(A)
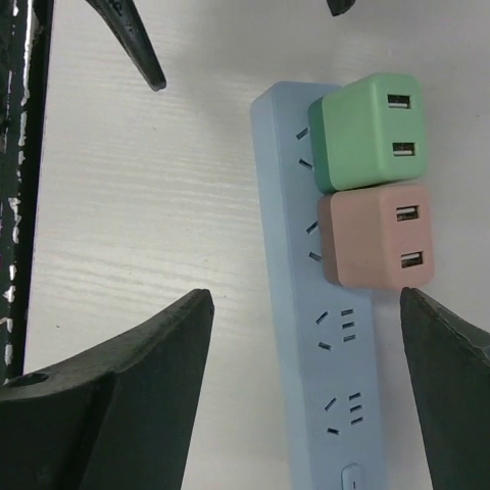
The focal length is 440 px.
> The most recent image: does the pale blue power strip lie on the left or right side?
right
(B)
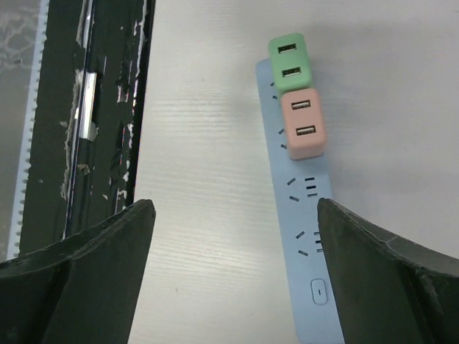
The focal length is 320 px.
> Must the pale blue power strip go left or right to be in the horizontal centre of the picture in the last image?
left
